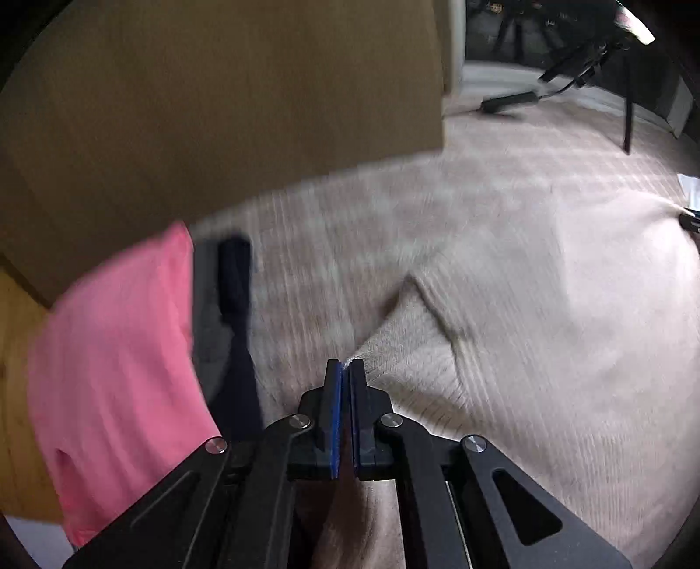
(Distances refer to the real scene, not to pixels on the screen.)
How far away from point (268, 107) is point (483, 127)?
0.658ft

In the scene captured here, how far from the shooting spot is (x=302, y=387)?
0.144 meters

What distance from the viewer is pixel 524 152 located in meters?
0.183

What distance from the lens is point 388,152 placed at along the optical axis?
0.204m

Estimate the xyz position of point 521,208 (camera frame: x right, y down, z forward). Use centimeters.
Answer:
(13.0, -6.4, 16.0)

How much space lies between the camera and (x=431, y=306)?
0.145 m

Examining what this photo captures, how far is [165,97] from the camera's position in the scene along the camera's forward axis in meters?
0.131

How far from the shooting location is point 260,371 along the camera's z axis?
15.1cm

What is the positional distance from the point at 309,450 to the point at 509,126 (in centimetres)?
31.2

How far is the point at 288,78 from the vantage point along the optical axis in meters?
0.146

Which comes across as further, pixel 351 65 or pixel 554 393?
pixel 351 65

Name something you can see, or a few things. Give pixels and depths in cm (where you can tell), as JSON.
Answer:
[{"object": "cream knit garment", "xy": [502, 307], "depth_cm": 13.7}, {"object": "pink garment", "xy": [114, 363]}, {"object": "dark garment", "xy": [234, 280]}]

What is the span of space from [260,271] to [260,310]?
0.030 meters

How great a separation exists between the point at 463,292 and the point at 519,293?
3.8 cm

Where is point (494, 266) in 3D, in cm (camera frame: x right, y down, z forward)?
(9.2, -1.8, 14.8)

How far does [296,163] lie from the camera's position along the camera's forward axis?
0.208m

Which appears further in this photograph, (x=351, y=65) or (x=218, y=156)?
(x=218, y=156)

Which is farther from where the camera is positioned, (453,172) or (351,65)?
(453,172)
